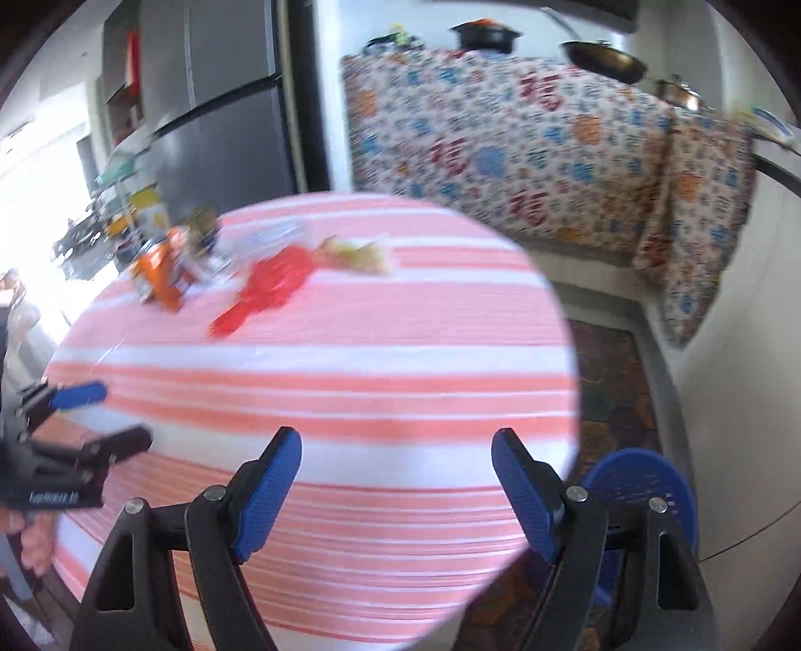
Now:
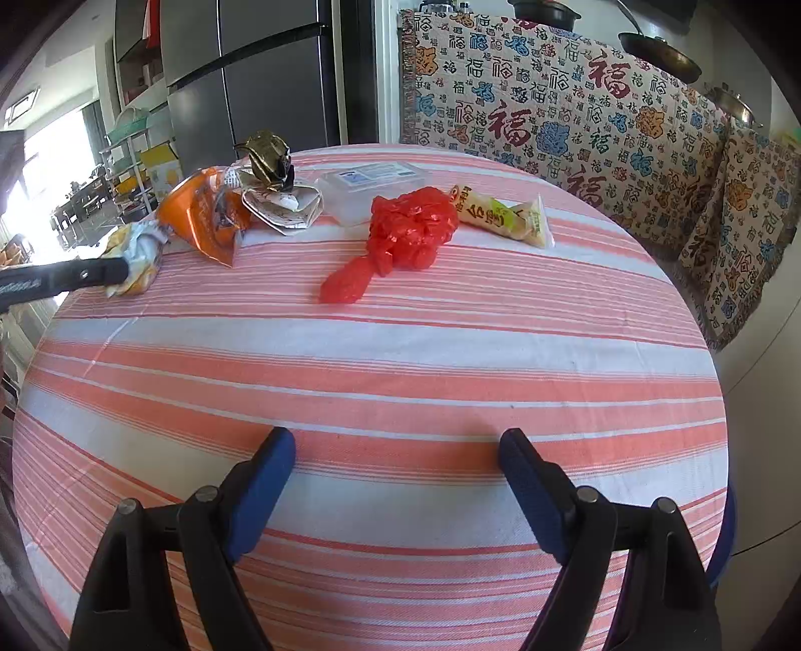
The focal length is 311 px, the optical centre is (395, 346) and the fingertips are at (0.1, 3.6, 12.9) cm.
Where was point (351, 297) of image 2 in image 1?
[229, 330]
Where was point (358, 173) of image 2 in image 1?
[261, 235]
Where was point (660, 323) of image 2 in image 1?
[492, 326]
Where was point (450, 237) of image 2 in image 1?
[307, 279]
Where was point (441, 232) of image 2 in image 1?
[293, 278]
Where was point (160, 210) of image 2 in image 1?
[140, 265]
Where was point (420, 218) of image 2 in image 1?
[278, 271]
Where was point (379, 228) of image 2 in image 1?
[250, 282]
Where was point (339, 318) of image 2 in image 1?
[218, 345]
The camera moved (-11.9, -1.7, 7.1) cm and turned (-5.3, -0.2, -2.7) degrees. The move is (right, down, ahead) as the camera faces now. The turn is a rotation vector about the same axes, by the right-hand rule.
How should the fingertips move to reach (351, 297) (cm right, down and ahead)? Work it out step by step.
Same point in image 1: (229, 330)
Lens distortion: too large to triangulate
Depth by eye ≈ 16.9 cm
Right of the camera = (x - centre x) * depth / focal length = (351 - 395) * 16.9 / 311 = -2.4 cm
Down from the camera = (y - centre y) * depth / focal length = (297 - 346) * 16.9 / 311 = -2.7 cm
Offset = (right, down, depth) - fingertips = (-2.4, -2.7, 16.9) - (0.1, 3.6, 12.9) = (-2.5, -6.3, 4.0) cm
Between the fingers? no
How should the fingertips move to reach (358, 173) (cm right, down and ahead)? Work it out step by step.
Same point in image 1: (261, 235)
Lens distortion: too large to triangulate
Depth by eye ≈ 23.7 cm
Right of the camera ≈ -3.2 cm
Down from the camera ≈ -15.0 cm
Offset = (right, down, depth) - fingertips = (-3.2, -15.0, 23.7) - (0.1, 3.6, 12.9) = (-3.3, -18.6, 10.8) cm
Between the fingers? no
